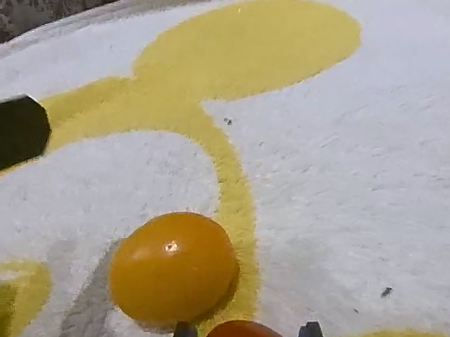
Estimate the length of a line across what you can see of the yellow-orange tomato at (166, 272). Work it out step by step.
Actual size ≈ 4.5 cm
Edge pixels: (109, 290), (236, 252)
Size in pixels = √((236 − 109)² + (290 − 252)²) = 133 px
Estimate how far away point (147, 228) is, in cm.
14.7
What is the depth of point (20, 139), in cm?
11.2
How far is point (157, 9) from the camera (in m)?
0.347
